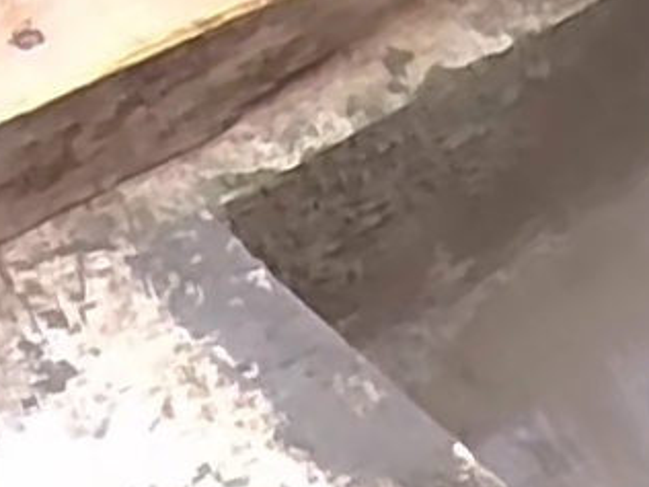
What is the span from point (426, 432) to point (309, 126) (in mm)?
165

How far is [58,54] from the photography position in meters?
0.507

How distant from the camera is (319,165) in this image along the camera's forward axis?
22.91 inches

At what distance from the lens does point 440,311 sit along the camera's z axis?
820 millimetres

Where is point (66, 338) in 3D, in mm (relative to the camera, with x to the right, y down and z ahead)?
(-93, 34, 483)

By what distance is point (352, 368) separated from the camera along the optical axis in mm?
495

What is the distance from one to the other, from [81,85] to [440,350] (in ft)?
1.209

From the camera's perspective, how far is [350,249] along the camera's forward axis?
2.173 feet

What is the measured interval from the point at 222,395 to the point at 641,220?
50.3 centimetres

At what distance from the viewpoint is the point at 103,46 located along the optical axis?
50.9cm

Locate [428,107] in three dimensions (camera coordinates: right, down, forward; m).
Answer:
(0.047, -0.063, 0.635)

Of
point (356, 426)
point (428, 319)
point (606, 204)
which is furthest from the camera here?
point (606, 204)

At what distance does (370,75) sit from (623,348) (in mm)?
342

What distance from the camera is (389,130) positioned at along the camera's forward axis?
61.6cm

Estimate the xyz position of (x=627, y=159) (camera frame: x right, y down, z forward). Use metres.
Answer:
(0.194, -0.055, 0.905)

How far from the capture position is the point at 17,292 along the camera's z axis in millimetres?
495

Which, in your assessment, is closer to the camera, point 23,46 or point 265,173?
point 23,46

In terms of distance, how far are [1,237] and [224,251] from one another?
3.40 inches

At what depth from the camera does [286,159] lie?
0.574m

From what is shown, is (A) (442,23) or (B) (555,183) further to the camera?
(B) (555,183)

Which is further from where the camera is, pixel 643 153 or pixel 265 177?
pixel 643 153

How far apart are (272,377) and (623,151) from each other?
1.544ft

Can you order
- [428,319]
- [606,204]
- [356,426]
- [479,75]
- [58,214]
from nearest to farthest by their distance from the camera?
[356,426]
[58,214]
[479,75]
[428,319]
[606,204]
